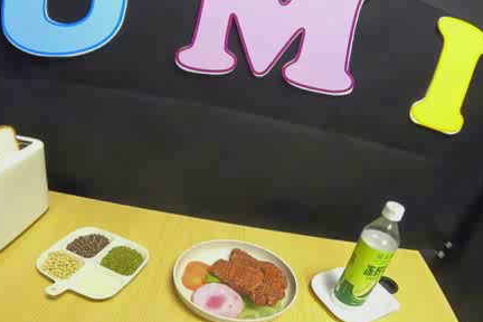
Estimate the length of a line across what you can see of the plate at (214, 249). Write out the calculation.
Real size ≈ 19.9 cm
Opposite edges: (173, 283), (296, 283)
Apparent size = 296 - 173 = 123 px
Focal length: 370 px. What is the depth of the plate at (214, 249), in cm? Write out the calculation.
Distance = focal length * real size / apparent size = 370 * 19.9 / 123 = 59.9 cm
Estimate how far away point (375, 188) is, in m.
0.731
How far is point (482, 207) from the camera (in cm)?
76.1
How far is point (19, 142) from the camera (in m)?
0.634
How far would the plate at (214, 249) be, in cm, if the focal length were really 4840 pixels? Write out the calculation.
Distance = focal length * real size / apparent size = 4840 * 19.9 / 123 = 783.1 cm
